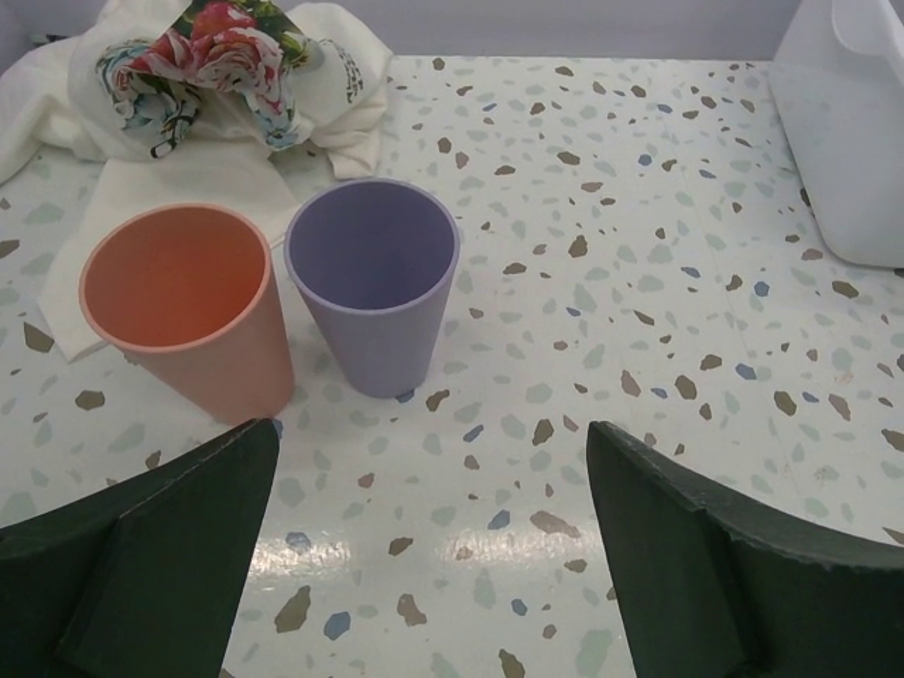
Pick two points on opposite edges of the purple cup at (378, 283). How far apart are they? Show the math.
True size ≈ 8.1 cm
Edges: (315, 318), (459, 240)
Size in pixels = √((459 - 315)² + (318 - 240)²) = 164 px
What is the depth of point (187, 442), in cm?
34.7
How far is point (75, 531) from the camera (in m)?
0.074
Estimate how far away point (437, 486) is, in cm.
34.3
